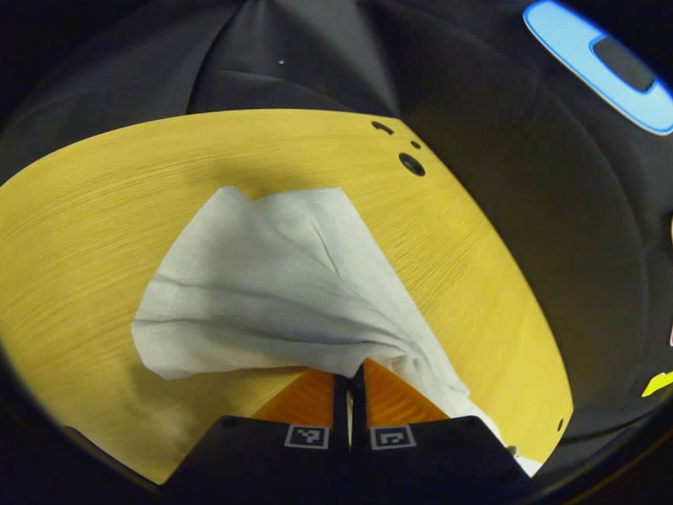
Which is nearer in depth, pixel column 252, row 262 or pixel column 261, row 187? Pixel column 252, row 262, it seems.
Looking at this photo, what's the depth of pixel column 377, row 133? Around 0.358 m.
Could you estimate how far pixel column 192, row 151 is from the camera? Estimated at 0.176 m.
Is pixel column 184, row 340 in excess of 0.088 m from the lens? yes
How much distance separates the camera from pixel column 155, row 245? Close to 0.129 m.
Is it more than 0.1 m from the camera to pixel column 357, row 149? yes
